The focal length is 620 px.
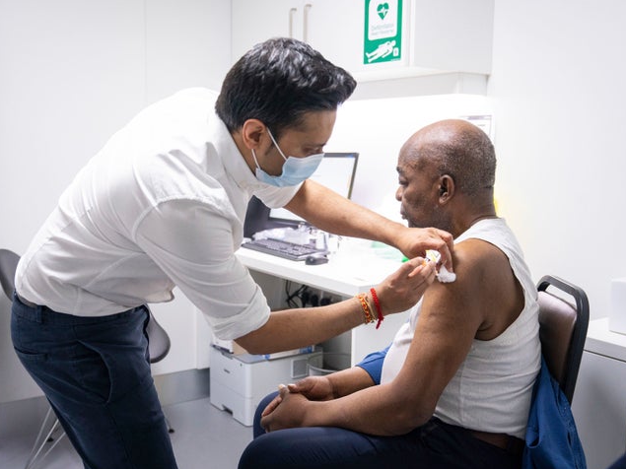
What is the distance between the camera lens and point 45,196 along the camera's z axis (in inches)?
112

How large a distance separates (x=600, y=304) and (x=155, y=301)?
1496 mm

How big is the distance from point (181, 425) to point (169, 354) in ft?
1.36

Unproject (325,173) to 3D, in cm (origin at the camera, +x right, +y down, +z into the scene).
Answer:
(6, -30, 304)

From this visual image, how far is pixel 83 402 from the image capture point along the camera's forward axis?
1.37m

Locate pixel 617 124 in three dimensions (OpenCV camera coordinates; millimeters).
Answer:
(989, -357, 2042)

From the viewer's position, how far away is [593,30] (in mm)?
2090

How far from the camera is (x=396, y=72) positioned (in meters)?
2.42

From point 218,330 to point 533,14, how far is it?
5.66 feet

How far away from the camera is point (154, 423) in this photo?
4.68ft

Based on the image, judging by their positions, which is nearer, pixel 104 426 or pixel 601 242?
pixel 104 426

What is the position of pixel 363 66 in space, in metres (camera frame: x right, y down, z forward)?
(0.20, -0.67, 2.47)

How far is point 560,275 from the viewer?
2237 millimetres

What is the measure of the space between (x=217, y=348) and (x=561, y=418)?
2152 millimetres

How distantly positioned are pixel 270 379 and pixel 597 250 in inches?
62.5

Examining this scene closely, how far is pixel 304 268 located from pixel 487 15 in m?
1.19

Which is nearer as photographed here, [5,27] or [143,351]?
[143,351]

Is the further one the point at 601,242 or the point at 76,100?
the point at 76,100

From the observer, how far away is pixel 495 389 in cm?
133

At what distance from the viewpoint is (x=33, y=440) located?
2787 millimetres

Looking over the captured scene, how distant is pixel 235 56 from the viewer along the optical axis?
3.30 meters

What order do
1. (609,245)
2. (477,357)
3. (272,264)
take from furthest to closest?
(272,264) > (609,245) > (477,357)

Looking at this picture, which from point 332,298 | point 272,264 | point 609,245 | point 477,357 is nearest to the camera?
point 477,357
